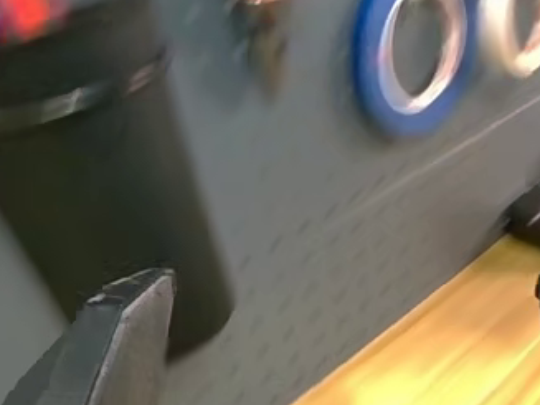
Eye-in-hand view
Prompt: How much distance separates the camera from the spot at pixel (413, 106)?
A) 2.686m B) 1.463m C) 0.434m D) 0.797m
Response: C)

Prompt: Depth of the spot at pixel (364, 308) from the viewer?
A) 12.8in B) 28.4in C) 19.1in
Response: C)

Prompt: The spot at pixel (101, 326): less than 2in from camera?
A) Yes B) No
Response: B)

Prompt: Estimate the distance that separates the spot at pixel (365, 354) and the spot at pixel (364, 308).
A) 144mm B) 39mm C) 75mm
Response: B)

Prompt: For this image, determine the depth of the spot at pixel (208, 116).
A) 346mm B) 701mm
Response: A)

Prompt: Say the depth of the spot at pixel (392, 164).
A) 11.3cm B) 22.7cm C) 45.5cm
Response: C)

